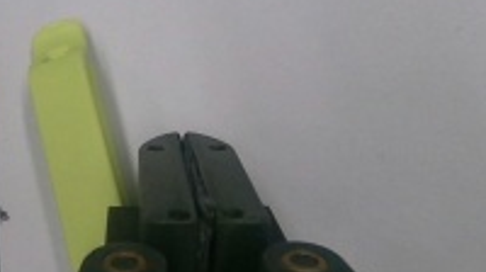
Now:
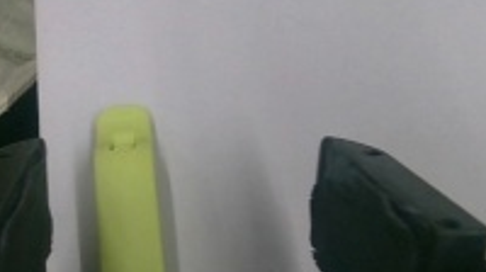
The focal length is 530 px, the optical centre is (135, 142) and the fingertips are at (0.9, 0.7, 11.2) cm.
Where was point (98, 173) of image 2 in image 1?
[34, 86]
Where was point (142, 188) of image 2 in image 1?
[78, 94]
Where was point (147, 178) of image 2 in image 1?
[80, 82]
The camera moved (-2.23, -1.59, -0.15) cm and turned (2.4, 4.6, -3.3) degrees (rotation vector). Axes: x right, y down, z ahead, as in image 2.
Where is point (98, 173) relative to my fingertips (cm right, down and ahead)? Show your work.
Match in image 1: (34, 86)
Lens distortion: small
Corrected for the turn = (34, 86) rotated by (-2.4, -4.6, 3.3) degrees = (-8, 100)
Disparity in x = -8 - 98 = -106 px
Pixels from centre = -8 - 135 = -143 px
Depth = (focal length * move right - pixels from centre * move ahead) / disparity = (530 * (-2.23) - (-143) * (-0.15)) / (-106) = (-1181.9 - 21.45) / (-106) = -1203.35 / (-106) = 11.4 cm
Right of the camera = (x - centre x) * depth / focal length = (98 - 135) * 11.4 / 530 = -0.8 cm
Down from the camera = (y - centre y) * depth / focal length = (173 - 142) * 11.4 / 530 = 0.7 cm
From the fingertips = (right, down, depth) - fingertips = (-0.8, 0.7, 11.4) - (0.9, 0.7, 11.2) = (-1.7, 0.0, 0.2) cm
Between the fingers? yes
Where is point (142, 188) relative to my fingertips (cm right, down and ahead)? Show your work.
Match in image 1: (78, 94)
Lens distortion: small
Corrected for the turn = (78, 94) rotated by (-2.4, -4.6, 3.3) degrees = (37, 111)
Disparity in x = 37 - 142 = -105 px
Pixels from centre = 37 - 135 = -98 px
Depth = (focal length * move right - pixels from centre * move ahead) / disparity = (530 * (-2.23) - (-98) * (-0.15)) / (-105) = (-1181.9 - 14.7) / (-105) = -1196.6 / (-105) = 11.4 cm
Right of the camera = (x - centre x) * depth / focal length = (142 - 135) * 11.4 / 530 = 0.2 cm
Down from the camera = (y - centre y) * depth / focal length = (188 - 142) * 11.4 / 530 = 1.0 cm
From the fingertips = (right, down, depth) - fingertips = (0.2, 1.0, 11.4) - (0.9, 0.7, 11.2) = (-0.7, 0.3, 0.2) cm
Between the fingers? yes
